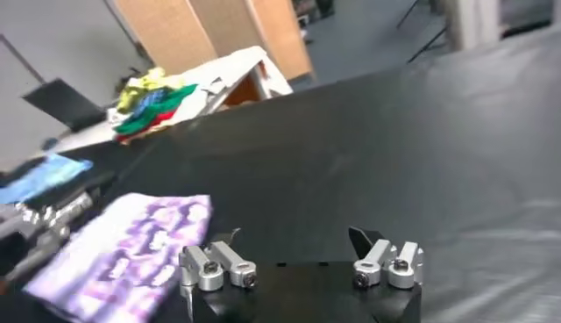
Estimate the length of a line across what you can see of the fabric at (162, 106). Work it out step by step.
True size: about 31.2 cm
Edge pixels: (120, 133), (196, 85)
Size in pixels = sqrt((196 - 120)^2 + (133 - 85)^2) = 90 px
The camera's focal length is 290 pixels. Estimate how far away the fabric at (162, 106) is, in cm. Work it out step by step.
Distance = focal length * true size / size in pixels = 290 * 31.2 / 90 = 100.5 cm
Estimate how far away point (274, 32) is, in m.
2.281
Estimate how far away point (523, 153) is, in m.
0.287
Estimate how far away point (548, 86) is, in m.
0.340
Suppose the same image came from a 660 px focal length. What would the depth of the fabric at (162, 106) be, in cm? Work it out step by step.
Distance = focal length * true size / size in pixels = 660 * 31.2 / 90 = 228.8 cm
